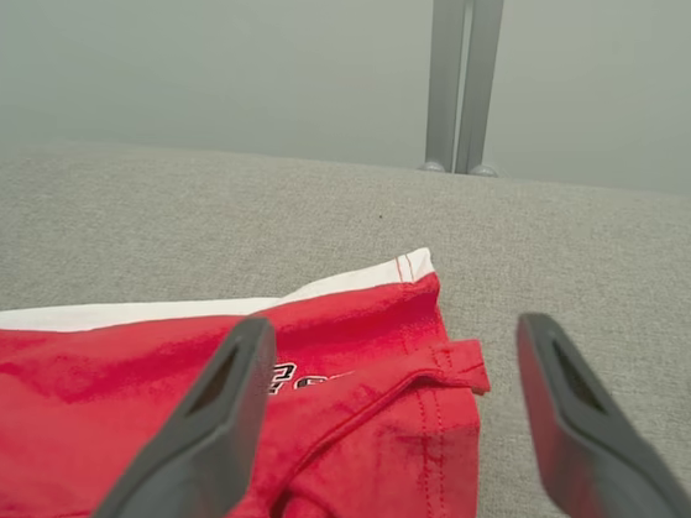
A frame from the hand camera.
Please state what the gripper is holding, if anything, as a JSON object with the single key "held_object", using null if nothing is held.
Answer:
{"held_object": null}
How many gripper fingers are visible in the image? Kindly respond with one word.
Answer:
Two
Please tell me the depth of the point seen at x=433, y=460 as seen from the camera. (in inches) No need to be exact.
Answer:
7 inches
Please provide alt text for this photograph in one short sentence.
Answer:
A rumpled red and white fabric item lies on a grey textured surface in front of a robotic gripper.
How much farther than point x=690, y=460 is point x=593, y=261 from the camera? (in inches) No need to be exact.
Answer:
5 inches
